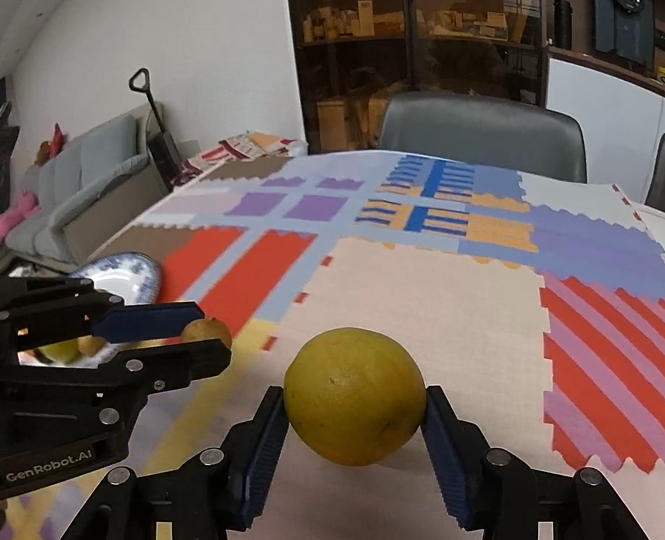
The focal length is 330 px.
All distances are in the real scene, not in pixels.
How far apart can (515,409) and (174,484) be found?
6.97 inches

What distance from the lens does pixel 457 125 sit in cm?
49.8

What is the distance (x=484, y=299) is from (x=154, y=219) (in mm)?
457

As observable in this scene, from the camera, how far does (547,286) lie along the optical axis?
0.237 meters

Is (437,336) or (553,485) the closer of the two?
(553,485)

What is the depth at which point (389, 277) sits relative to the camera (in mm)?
268

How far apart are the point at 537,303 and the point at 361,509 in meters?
0.198

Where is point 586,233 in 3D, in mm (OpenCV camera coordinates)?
(289, -51, 297)

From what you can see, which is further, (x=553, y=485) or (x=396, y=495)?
(x=396, y=495)

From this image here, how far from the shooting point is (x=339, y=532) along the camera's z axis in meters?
0.120

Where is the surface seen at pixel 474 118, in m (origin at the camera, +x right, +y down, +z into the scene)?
(0.234, -0.265, 0.485)

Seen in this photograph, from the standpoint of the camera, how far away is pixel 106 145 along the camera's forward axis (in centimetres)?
180.0

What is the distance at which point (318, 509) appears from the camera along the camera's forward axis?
5.15 inches

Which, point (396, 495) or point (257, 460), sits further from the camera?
point (396, 495)

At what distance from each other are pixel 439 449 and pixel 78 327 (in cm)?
16.0

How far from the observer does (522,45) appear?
73.3cm

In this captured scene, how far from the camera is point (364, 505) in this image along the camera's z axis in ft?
0.426

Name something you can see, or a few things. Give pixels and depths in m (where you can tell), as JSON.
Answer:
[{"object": "yellow fruit", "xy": [355, 397], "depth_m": 0.089}, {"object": "sofa", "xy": [81, 188]}, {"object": "brown fruit", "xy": [207, 331], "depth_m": 0.149}]
